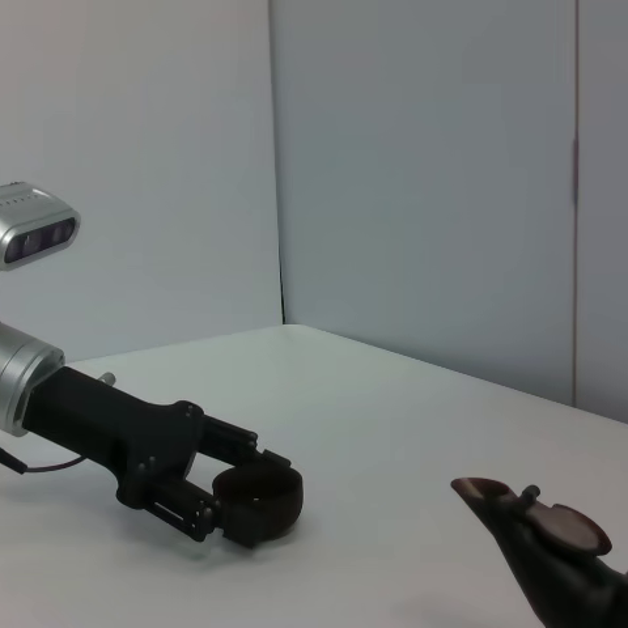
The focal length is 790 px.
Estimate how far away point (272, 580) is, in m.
0.40
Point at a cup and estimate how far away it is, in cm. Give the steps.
Pixel: (262, 499)
Endpoints: (247, 464), (274, 538)
Apparent size = √((274 - 247)² + (538 - 464)²) = 79 px
Actual size ≈ 4.6 cm
Depth = focal length · actual size / apparent size = 790 · 4.6 / 79 = 46.0 cm
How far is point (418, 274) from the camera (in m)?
0.76
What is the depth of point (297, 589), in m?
0.39
